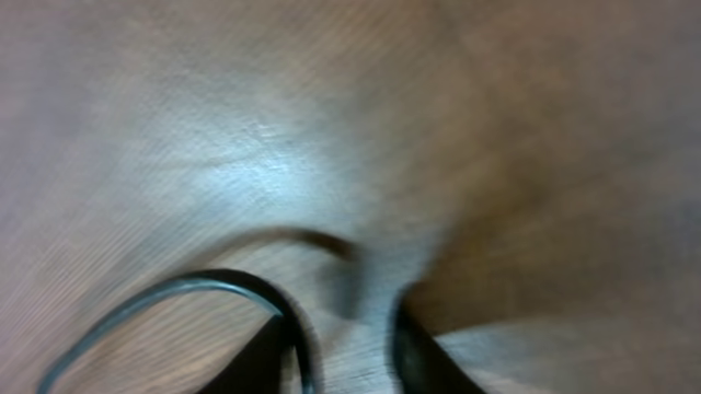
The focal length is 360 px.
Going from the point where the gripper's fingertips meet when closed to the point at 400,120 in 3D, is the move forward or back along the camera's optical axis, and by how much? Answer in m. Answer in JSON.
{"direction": "back", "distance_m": 0.021}

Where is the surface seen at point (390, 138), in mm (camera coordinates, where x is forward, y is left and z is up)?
(76, -9, 12)

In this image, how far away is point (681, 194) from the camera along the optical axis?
6.2 cm

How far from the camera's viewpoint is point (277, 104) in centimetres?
8.2

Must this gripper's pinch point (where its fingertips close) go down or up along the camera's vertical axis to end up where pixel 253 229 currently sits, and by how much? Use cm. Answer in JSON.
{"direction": "up", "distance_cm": 2.5}

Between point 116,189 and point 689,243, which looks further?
point 116,189

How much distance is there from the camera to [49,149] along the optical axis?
118 mm

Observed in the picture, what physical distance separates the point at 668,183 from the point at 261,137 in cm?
8.3

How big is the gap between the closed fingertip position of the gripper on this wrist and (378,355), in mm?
16

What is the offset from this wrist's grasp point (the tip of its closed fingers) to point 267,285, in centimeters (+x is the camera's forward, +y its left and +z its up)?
(1.2, 2.4, 0.8)

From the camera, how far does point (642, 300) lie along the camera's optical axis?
7.1 cm

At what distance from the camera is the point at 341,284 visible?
0.097m

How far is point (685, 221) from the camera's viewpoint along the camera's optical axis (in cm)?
6.4

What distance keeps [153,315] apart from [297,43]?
117mm

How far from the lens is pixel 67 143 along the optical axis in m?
0.114

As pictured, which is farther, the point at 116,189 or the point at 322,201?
the point at 116,189

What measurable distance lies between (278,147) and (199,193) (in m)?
0.032

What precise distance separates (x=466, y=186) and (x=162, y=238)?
3.76 inches

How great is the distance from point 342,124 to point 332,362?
0.075 metres

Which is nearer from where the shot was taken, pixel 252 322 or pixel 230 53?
pixel 230 53

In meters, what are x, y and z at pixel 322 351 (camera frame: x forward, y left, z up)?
(0.110, 0.008, -0.048)

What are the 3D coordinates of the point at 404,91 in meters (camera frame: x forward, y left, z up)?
(0.072, -0.012, 0.021)

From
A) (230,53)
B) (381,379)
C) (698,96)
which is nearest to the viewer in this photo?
(698,96)

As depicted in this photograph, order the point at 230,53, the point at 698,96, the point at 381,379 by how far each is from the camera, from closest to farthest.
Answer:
the point at 698,96 < the point at 230,53 < the point at 381,379

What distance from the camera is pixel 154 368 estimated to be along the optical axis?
15.0 cm

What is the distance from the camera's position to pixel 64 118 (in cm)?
11.0

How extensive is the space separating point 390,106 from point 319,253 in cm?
4.3
